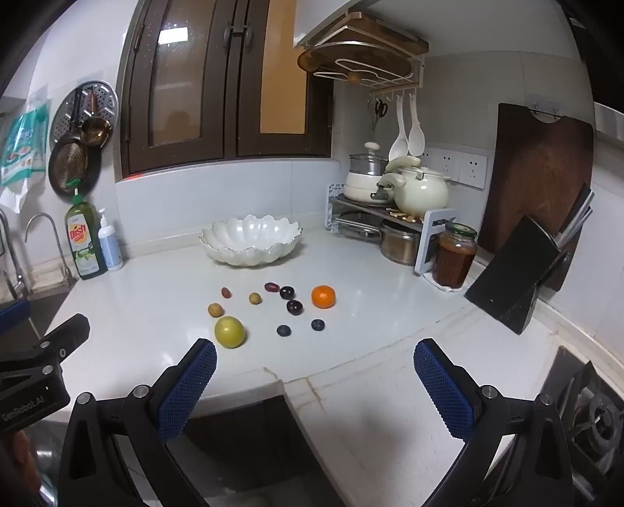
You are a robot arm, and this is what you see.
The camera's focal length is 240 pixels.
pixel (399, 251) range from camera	615 mm
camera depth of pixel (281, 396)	295 mm
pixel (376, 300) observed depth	473 mm
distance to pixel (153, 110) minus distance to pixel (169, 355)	212 mm
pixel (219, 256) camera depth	542 mm
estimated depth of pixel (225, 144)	677 mm
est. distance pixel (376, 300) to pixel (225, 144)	662 mm
